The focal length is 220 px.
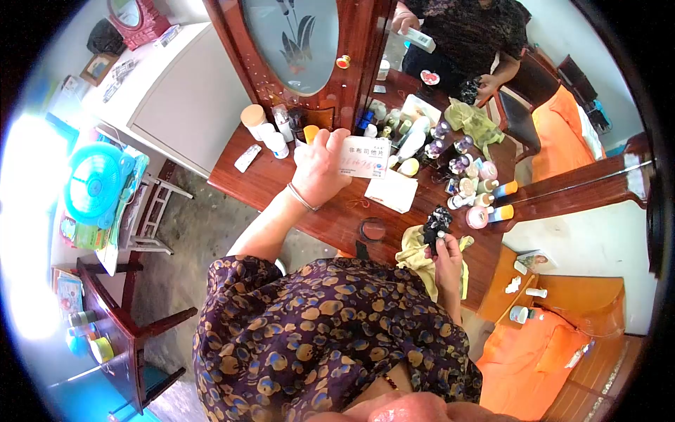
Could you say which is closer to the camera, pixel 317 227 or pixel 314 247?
pixel 317 227

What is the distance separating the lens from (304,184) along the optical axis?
1.073ft

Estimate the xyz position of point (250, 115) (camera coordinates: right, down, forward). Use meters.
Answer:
(-0.248, -0.319, 0.549)

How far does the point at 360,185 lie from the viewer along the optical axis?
67.8 centimetres

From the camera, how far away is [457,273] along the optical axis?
404 millimetres

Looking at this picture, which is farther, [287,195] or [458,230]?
[458,230]

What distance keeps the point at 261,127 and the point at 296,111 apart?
0.14 metres

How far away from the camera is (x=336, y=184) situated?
33.5 centimetres

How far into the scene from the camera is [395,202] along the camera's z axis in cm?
61.6

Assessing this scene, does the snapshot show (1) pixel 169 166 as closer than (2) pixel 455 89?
No

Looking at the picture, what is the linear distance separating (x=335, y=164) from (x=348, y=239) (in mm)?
356

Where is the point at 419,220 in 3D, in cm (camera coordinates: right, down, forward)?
(27.5, -0.9, 66.2)

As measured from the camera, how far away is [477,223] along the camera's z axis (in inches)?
24.34

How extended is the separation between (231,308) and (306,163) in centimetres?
23.8

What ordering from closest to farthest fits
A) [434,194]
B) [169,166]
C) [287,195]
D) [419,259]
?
[287,195] → [419,259] → [434,194] → [169,166]

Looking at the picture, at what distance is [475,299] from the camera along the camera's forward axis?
78.7cm

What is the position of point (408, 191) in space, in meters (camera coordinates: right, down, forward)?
(0.218, -0.092, 0.600)

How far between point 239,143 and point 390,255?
25.17 inches

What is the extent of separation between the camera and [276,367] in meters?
0.16

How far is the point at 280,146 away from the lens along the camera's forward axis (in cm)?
60.6

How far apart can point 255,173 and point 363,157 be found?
444 mm

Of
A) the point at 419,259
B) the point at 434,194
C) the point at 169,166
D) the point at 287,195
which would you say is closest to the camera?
the point at 287,195

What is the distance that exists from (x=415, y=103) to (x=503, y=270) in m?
0.97
